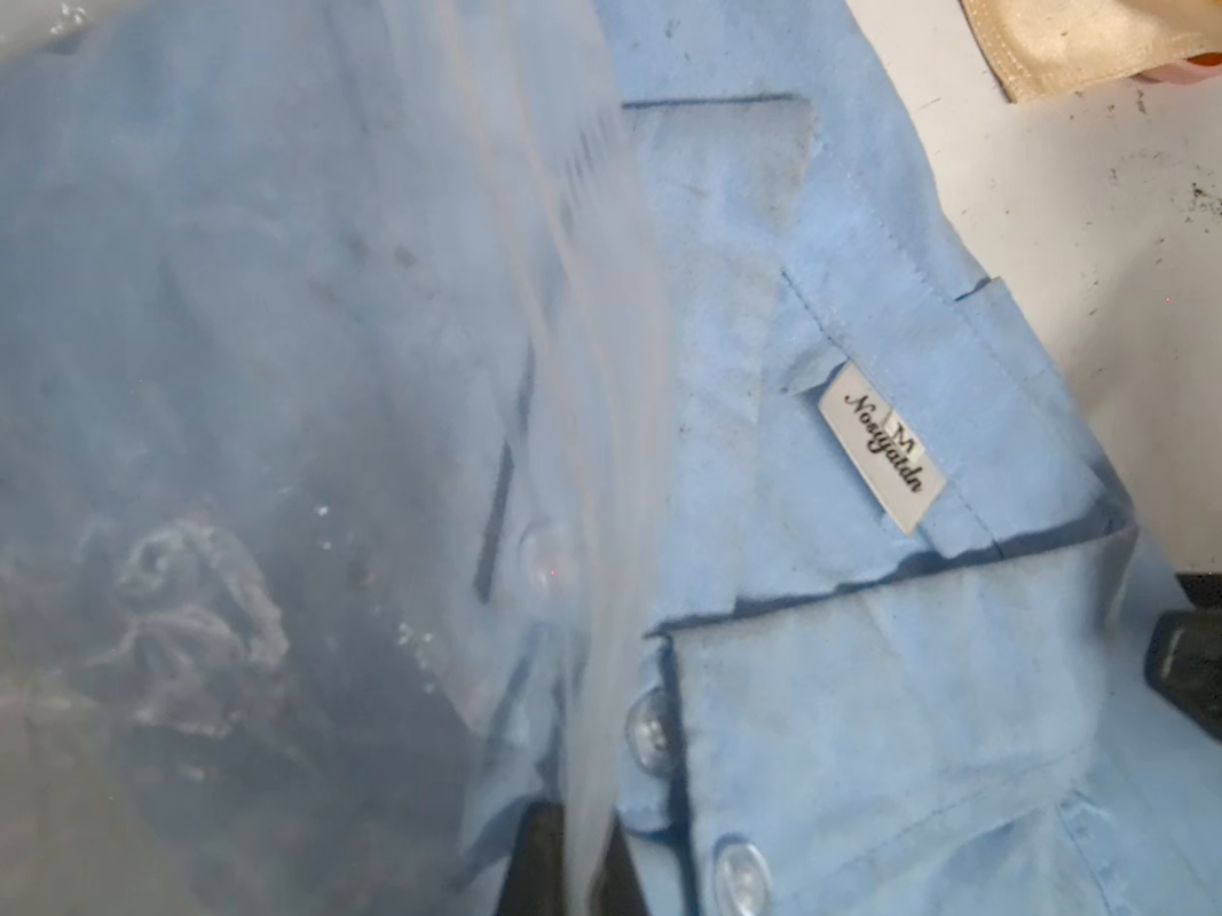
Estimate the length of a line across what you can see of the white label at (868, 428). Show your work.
Physical size ≈ 3.2 cm
Edge pixels: (834, 379), (925, 509)
Size in pixels = √((925 - 834)² + (509 - 379)²) = 159 px
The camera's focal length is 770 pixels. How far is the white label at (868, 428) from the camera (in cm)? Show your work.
Distance = focal length · physical size / size in pixels = 770 · 3.2 / 159 = 15.5 cm
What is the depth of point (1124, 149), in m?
0.246
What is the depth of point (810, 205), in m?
0.169
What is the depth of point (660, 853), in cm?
12.9
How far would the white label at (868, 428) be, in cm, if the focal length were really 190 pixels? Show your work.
Distance = focal length · physical size / size in pixels = 190 · 3.2 / 159 = 3.8 cm
